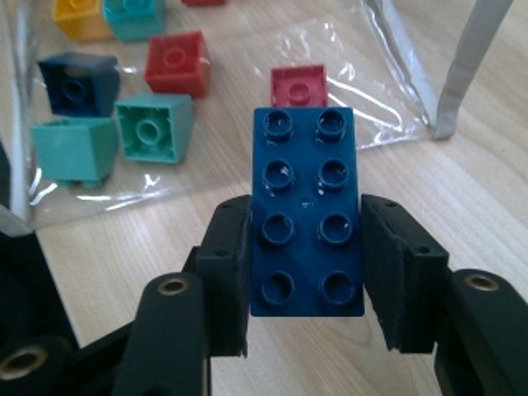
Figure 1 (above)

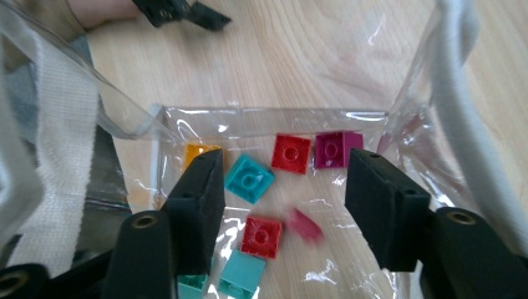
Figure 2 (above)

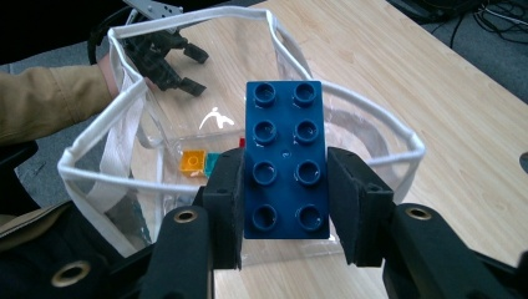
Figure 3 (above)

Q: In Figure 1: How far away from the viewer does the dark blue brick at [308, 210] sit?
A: 12 cm
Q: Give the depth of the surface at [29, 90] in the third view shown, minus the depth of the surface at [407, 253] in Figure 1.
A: 32 cm
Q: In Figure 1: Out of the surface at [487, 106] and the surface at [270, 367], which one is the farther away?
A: The surface at [487, 106]
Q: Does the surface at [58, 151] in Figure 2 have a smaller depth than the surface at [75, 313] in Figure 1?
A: Yes
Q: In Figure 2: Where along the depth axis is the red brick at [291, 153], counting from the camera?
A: 25 cm
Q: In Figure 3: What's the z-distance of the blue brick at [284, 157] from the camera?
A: 12 cm
